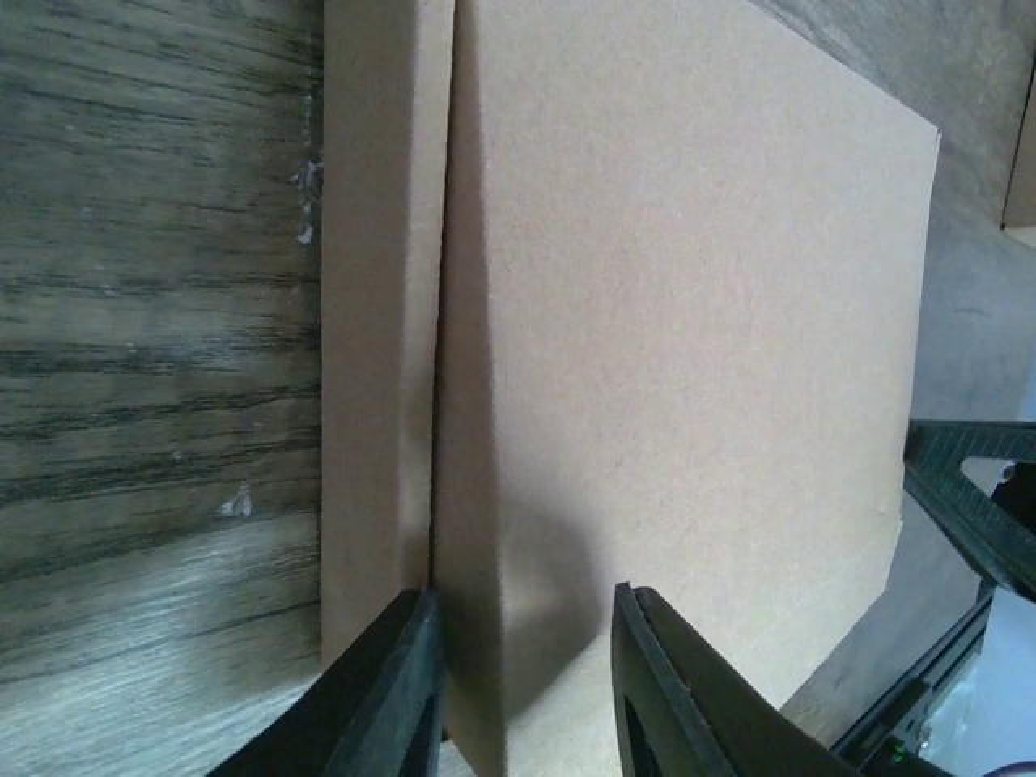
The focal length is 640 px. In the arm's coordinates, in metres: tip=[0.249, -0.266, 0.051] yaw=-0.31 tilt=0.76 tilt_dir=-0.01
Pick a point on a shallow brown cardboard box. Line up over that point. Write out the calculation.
Shallow brown cardboard box: pixel (688, 203)
Where the gripper would land: (528, 625)
Gap right in the picture ≈ 0.043 m
Gap up in the picture ≈ 0.063 m
Picture right, in the arm's axes = (cos(yaw), sin(yaw)) = (cos(-0.31), sin(-0.31)) = (0.952, -0.305)
Picture up, in the arm's axes = (-sin(yaw), cos(yaw)) = (0.305, 0.952)
Move = gap right · picture right + gap up · picture up = 0.043 · (0.952, -0.305) + 0.063 · (0.305, 0.952) = (0.060, 0.047) m
Target = tip + move = (0.249, -0.266) + (0.060, 0.047) = (0.309, -0.219) m
Length of the move = √(0.060² + 0.047²) = 0.076 m
Lined up already (within 0.02 m)? 0.076 ≥ 0.02, so no
